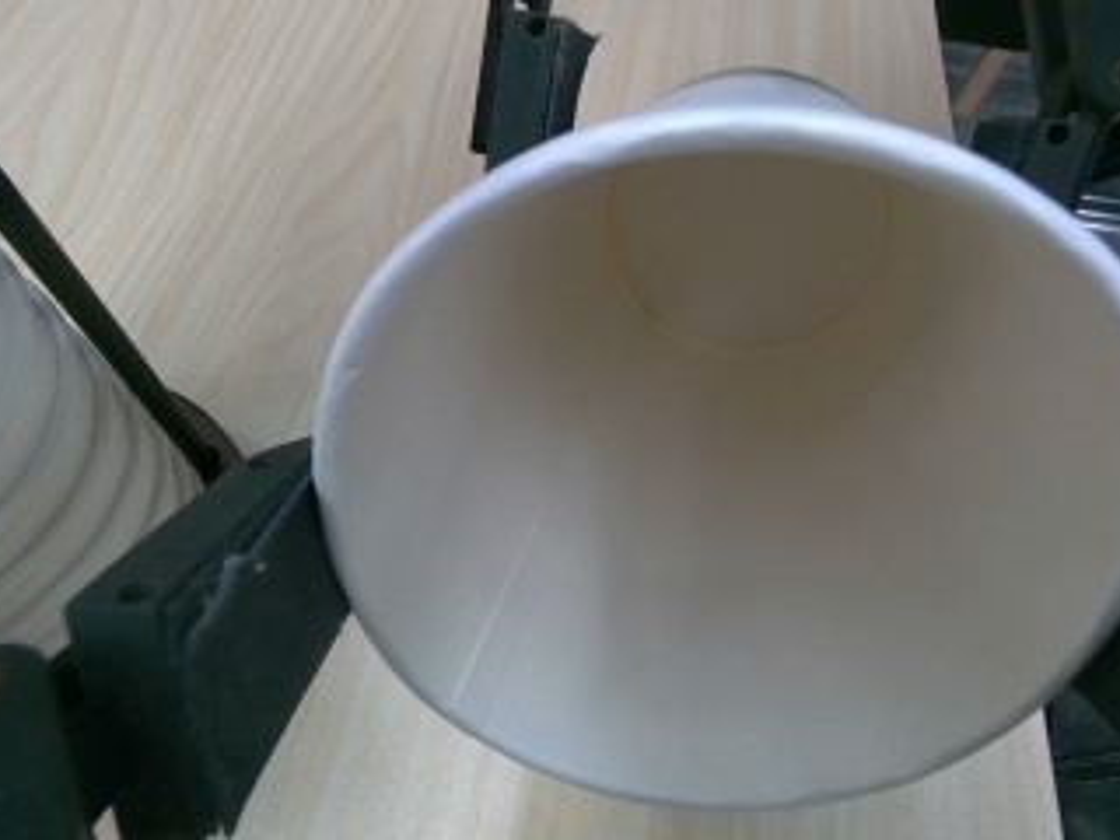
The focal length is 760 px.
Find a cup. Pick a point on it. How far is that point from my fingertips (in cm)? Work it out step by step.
Where the fingertips would meet: at (667, 470), depth ≈ 11.4 cm
Cup: at (736, 474), depth ≈ 12.6 cm
Ahead = object depth − fingertip depth = 12.6 − 11.4 = 1.2 cm
Right of the fingertips ≈ 1.3 cm
Down from the fingertips ≈ 0.1 cm
Straight-line distance = √(ahead² + right² + down²) = √(1.2² + 1.3² + 0.1²) = 1.8 cm
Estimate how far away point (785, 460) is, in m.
0.13
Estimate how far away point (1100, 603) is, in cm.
7.2
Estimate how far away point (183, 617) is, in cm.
6.0
